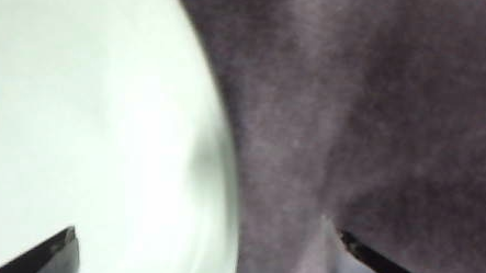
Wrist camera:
As seen by the hand camera, should the hand move up or down to line up on the plate near (33, 95)?
Up.

Is the plate near (33, 95) to the gripper's left or to its right?
Left.

Determine if the end effector, advanced 30 millimetres along its pointing direction, would still be short of the plate near (33, 95). Yes or no?
Yes.

